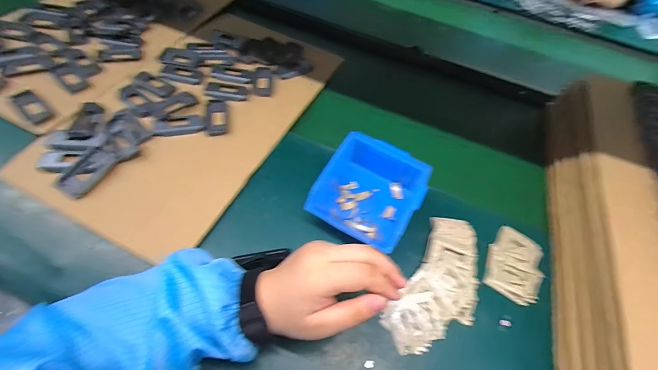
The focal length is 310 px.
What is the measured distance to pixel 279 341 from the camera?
316 millimetres

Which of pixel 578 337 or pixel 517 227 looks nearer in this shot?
pixel 578 337

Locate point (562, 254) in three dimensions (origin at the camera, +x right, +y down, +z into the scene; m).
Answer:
(0.313, 0.093, 0.415)

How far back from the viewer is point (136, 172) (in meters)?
0.444

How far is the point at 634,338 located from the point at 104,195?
25.27 inches

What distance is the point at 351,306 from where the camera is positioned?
0.262 m

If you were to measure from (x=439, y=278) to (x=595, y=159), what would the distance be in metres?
0.296

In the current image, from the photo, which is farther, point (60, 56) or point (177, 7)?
point (177, 7)

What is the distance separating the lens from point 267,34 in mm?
624

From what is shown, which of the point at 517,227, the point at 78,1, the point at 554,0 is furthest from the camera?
the point at 554,0

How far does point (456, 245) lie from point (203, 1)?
65.7 cm

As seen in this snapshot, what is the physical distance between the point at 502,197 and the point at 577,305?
20.1 centimetres

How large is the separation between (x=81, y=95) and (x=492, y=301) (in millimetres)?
669

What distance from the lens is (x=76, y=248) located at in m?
0.386

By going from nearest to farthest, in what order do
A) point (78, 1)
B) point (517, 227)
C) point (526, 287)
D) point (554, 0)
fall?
point (526, 287) < point (517, 227) < point (78, 1) < point (554, 0)

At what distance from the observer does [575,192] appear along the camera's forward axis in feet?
1.435

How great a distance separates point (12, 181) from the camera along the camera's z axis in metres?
0.438

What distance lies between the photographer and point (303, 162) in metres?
0.473

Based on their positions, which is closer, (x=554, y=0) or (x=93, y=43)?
(x=93, y=43)

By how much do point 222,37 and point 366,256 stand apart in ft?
1.732

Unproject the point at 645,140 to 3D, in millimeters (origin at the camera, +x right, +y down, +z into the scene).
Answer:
(480, -67, 469)

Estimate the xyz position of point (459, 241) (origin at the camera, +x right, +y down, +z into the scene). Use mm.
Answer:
(175, 77, 416)

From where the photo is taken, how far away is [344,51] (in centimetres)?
65.1
